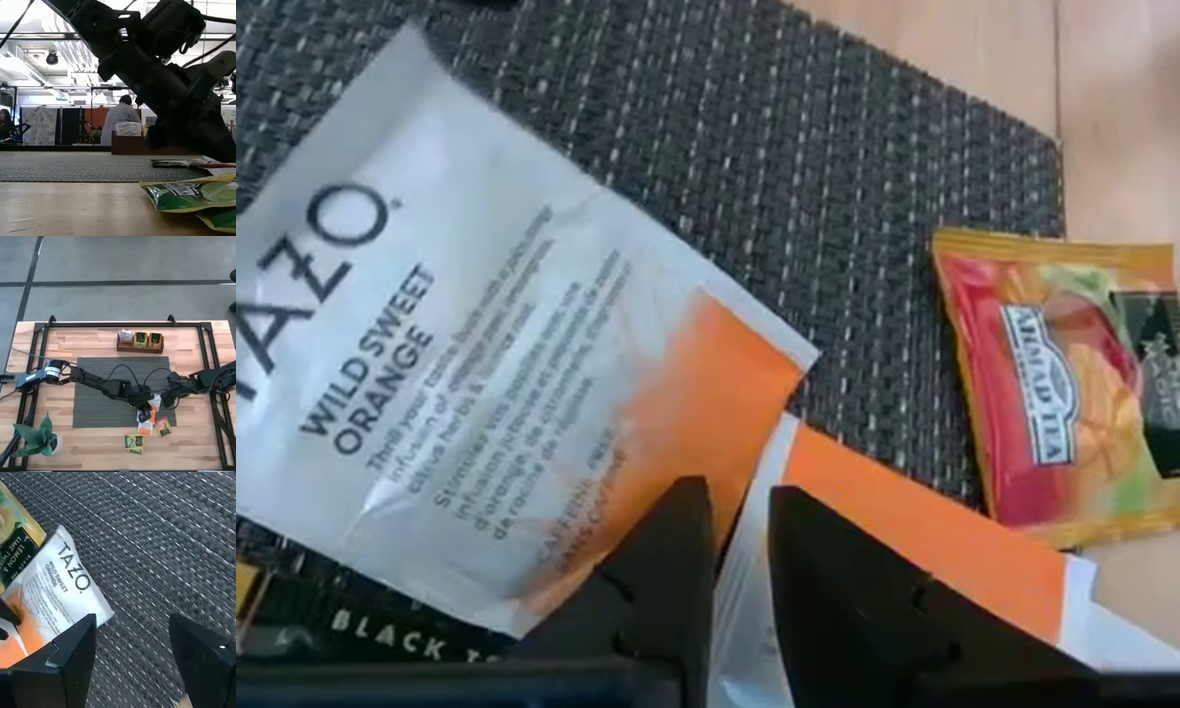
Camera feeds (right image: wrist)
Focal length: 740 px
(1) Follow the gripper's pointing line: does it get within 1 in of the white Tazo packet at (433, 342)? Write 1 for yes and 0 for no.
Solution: 0
